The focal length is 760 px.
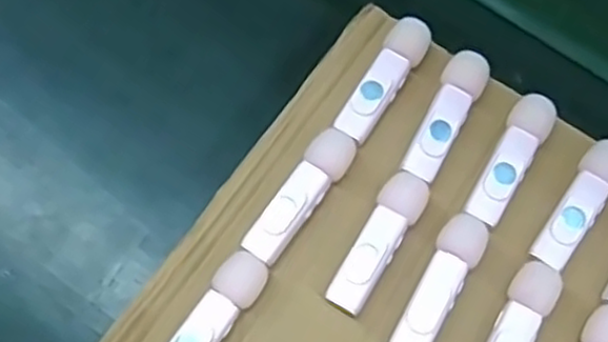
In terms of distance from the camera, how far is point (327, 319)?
0.32 m

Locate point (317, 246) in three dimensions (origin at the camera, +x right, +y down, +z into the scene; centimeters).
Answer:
(0.6, 3.3, 33.2)

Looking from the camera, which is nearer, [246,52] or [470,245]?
[470,245]

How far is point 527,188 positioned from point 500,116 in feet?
0.12

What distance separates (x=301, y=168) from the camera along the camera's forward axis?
32.8cm

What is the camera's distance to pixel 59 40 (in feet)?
1.37

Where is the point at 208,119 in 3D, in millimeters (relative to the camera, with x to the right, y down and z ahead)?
(-50, -27, 402)

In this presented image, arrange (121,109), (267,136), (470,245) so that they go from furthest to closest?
(121,109), (267,136), (470,245)

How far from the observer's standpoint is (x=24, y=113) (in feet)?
1.32

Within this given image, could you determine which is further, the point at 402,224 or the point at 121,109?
the point at 121,109

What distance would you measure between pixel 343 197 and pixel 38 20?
204 mm

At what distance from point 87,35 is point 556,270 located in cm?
27.1

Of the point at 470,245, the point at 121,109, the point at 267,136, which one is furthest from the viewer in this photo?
the point at 121,109

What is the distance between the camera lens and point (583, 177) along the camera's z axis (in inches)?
12.84

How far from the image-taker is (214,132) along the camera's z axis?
0.40 m

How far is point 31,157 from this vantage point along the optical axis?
39.2 centimetres

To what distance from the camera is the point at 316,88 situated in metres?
0.36

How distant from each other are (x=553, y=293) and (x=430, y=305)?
2.02 inches

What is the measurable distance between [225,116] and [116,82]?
61 mm

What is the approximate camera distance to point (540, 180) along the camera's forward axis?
332 mm

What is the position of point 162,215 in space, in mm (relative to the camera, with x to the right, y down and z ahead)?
(-70, 22, 386)

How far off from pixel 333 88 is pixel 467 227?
0.09m

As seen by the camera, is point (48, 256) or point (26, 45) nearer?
point (48, 256)
